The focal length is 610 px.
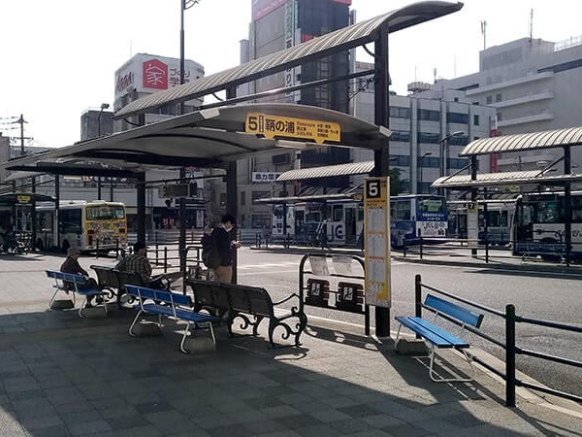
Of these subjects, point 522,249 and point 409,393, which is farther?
point 522,249

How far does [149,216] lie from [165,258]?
147 feet

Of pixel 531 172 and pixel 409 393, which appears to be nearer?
pixel 409 393

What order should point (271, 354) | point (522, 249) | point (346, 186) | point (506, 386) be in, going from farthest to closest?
1. point (346, 186)
2. point (522, 249)
3. point (271, 354)
4. point (506, 386)

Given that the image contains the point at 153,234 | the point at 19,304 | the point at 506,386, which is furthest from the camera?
the point at 153,234

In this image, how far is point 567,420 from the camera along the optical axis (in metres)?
5.41

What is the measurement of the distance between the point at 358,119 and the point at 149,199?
52.6 meters

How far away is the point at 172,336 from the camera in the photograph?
350 inches

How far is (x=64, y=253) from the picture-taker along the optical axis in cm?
3160

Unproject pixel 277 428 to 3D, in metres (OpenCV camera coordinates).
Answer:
(-0.11, 1.73, 5.01)

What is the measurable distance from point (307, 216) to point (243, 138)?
31.0 meters

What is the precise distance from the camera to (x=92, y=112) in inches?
3113

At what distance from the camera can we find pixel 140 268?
10.7m

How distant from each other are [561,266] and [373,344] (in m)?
16.7

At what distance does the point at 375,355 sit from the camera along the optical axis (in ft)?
25.1

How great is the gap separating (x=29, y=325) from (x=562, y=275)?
52.6ft

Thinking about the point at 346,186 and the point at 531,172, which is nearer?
the point at 531,172

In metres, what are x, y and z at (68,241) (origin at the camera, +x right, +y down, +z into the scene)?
(-11.66, 1.19, 31.62)

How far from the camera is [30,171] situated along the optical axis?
41.0ft

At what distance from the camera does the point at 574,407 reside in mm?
6061

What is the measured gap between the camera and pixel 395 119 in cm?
7338

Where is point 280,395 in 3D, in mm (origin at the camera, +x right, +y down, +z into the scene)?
(-100, 1728, 5921)

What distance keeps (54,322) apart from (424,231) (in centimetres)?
2592
